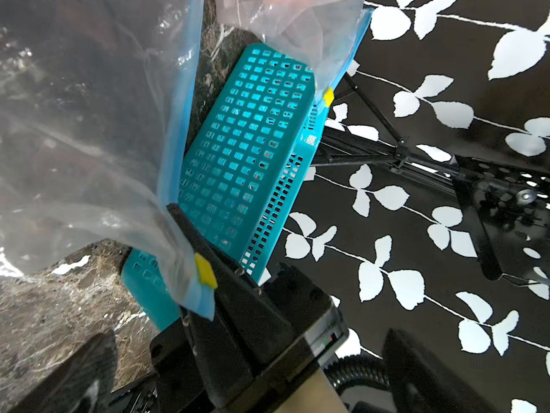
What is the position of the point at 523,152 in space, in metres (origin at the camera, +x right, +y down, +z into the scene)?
(0.589, -0.126, 0.740)

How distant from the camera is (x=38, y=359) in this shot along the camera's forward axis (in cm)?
20.5

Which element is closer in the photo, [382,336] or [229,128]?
[229,128]

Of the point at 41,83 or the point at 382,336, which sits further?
the point at 382,336

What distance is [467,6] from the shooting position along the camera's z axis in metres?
0.51

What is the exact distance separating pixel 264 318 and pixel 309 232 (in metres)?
0.81

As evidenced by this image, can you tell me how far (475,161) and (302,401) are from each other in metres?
0.84

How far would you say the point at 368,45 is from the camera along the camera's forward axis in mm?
643

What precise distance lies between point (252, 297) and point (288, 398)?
0.05m

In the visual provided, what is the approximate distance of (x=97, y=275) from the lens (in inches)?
9.16

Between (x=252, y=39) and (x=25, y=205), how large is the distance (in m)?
0.28

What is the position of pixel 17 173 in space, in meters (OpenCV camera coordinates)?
(-0.133, -0.016, 0.132)

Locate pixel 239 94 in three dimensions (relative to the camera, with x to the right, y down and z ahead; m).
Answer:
(-0.038, -0.110, 0.288)

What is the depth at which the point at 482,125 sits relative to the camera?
2.357 ft

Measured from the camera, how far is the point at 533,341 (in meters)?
0.86

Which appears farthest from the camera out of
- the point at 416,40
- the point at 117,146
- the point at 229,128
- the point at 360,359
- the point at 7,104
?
the point at 416,40

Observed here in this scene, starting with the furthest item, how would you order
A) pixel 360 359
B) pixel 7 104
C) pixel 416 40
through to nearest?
pixel 416 40, pixel 360 359, pixel 7 104

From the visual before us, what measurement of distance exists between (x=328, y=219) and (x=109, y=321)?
757 millimetres

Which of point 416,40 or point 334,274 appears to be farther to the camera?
point 334,274

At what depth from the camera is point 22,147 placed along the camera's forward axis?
0.13 meters

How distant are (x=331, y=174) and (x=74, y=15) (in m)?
0.92

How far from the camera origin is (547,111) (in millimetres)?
622

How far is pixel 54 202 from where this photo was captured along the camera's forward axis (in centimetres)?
16.1
